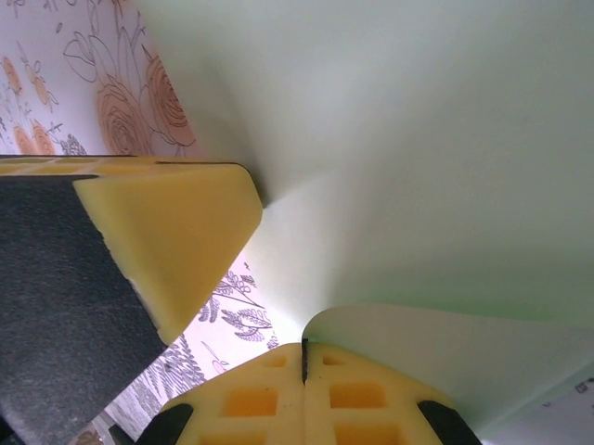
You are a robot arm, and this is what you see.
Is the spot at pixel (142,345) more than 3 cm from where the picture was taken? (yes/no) yes
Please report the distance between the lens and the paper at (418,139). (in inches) 2.5 in from the camera.
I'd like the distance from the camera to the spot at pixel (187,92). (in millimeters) 99 mm, roughly.
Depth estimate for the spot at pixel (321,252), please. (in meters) Close to 0.089 m.
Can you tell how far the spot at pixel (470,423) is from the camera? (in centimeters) The camera is 7.4 cm from the spot at pixel (470,423).
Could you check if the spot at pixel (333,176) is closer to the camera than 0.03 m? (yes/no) no
